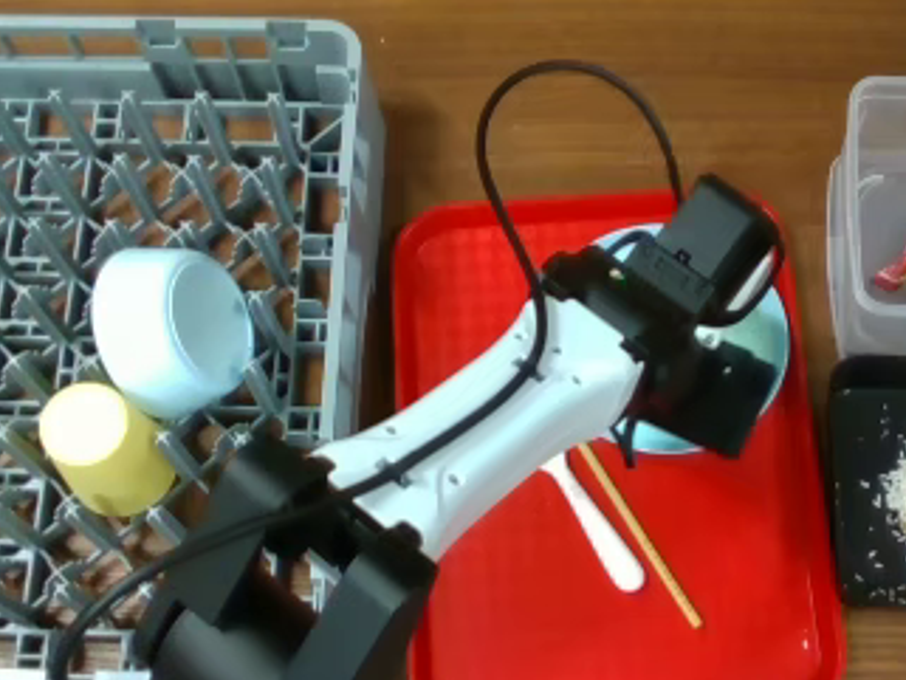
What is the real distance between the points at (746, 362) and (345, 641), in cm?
39.1
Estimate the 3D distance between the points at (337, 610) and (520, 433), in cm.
11.8
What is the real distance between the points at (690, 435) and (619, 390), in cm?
20.1
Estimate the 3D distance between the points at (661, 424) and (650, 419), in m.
0.008
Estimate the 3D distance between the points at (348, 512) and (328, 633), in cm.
4.7
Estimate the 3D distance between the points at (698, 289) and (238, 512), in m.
0.296
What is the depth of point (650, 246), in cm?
68.3
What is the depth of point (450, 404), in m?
0.544
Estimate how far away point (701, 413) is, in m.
0.794
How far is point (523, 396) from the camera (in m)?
0.558
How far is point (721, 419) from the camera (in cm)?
79.0
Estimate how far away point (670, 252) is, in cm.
68.1
